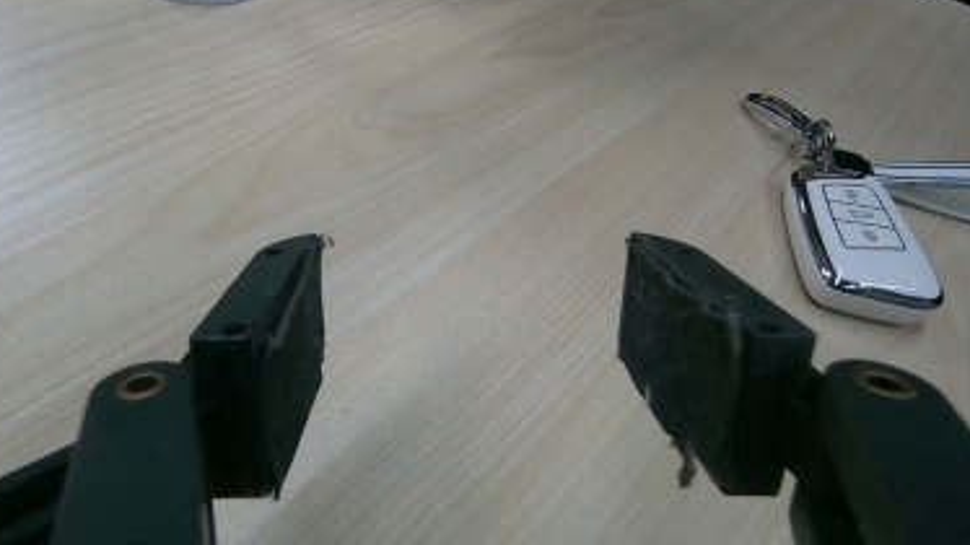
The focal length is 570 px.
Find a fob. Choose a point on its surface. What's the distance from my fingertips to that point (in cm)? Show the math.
Where the fingertips would meet: pixel (475, 271), depth ≈ 11.4 cm
Fob: pixel (864, 268), depth ≈ 18.4 cm
Ahead = object depth - fingertip depth = 18.4 - 11.4 = 7.0 cm
Right of the fingertips ≈ 13.5 cm
Down from the fingertips ≈ 0.4 cm
Total distance = sqrt(ahead^2 + right^2 + down^2) = sqrt(7.0^2 + 13.5^2 + 0.4^2) = 15.2 cm
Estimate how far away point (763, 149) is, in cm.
24.8
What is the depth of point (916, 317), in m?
0.183
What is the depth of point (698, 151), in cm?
23.9
